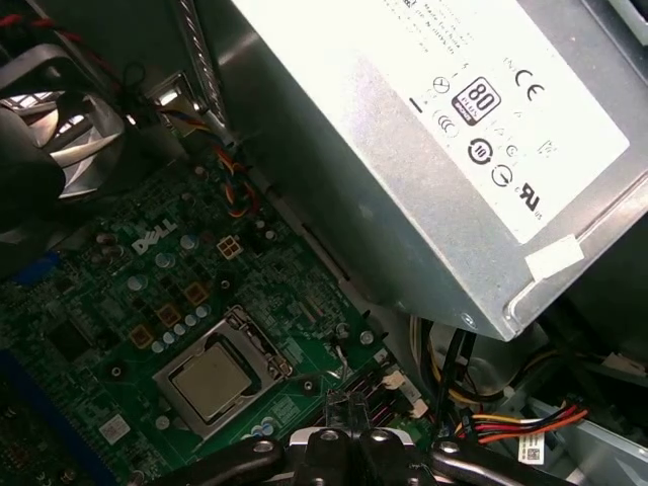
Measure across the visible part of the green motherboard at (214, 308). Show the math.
Actual span ≈ 16.1 cm
Endpoints: (67, 418), (303, 242)
Apparent span = √((303 - 67)² + (418 - 242)²) = 294 px
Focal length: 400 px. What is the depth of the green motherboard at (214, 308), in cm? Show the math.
Depth = focal length · actual span / apparent span = 400 · 16.1 / 294 = 21.9 cm
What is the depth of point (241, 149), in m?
0.232
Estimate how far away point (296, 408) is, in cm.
23.0
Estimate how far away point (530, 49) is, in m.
0.105
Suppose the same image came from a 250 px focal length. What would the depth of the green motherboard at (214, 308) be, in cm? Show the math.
Depth = focal length · actual span / apparent span = 250 · 16.1 / 294 = 13.7 cm
